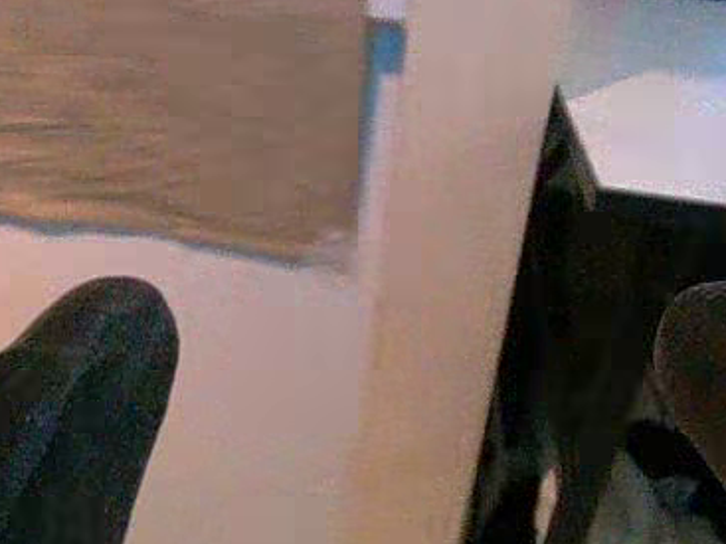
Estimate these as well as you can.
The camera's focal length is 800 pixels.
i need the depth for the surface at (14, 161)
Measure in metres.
The camera is 0.550 metres from the surface at (14, 161).

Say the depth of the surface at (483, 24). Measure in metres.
0.462 metres.

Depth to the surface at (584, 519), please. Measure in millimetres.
I'd say 545 millimetres.

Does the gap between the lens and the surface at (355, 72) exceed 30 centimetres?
Yes.

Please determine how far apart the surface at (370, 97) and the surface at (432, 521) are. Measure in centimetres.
My estimate is 35.3 centimetres.

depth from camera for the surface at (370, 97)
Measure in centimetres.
49.9 centimetres, roughly.

